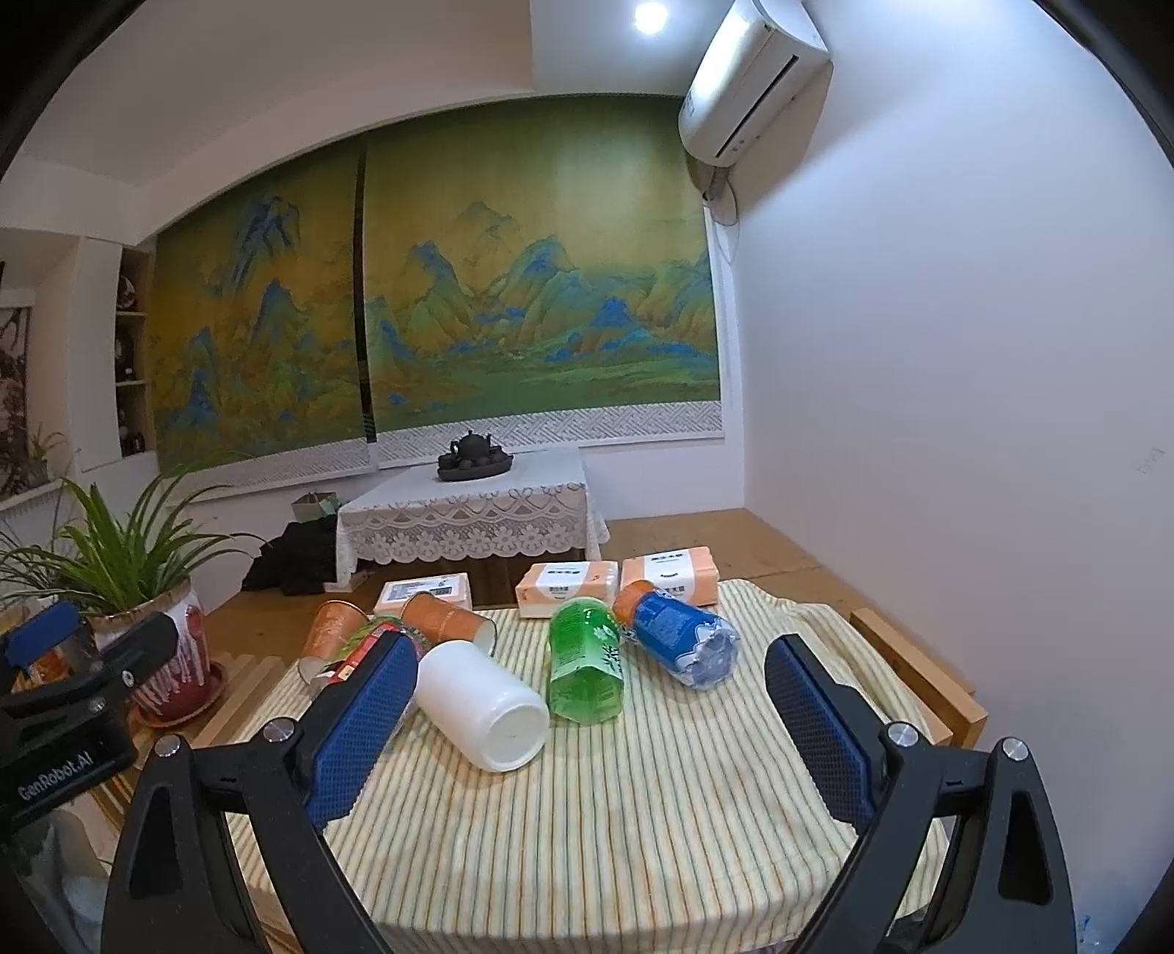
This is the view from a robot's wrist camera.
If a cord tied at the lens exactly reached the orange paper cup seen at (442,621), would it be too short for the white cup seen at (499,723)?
No.
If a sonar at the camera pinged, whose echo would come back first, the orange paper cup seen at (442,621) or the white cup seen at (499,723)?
The white cup.
